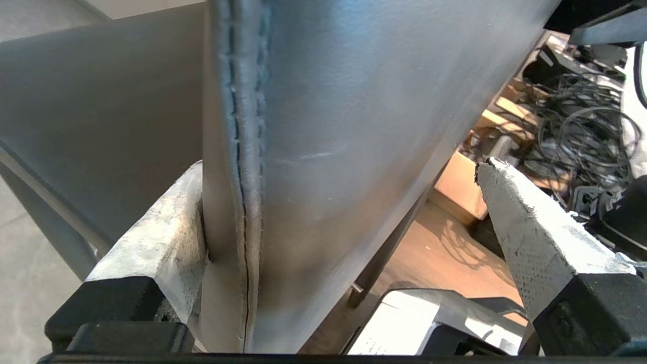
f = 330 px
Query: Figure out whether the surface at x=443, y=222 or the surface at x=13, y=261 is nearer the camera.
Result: the surface at x=13, y=261
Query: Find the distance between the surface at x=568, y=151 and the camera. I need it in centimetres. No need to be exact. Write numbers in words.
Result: eighty-four centimetres
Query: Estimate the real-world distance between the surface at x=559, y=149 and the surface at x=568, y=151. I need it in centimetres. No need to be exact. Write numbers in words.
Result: two centimetres
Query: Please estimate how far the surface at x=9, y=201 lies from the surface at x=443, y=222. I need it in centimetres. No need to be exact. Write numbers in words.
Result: one hundred fourteen centimetres
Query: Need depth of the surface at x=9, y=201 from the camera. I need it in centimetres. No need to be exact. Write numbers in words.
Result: eighty centimetres
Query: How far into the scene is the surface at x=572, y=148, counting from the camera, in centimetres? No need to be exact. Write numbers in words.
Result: eighty-four centimetres
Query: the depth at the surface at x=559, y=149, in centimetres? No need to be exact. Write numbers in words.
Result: eighty-five centimetres
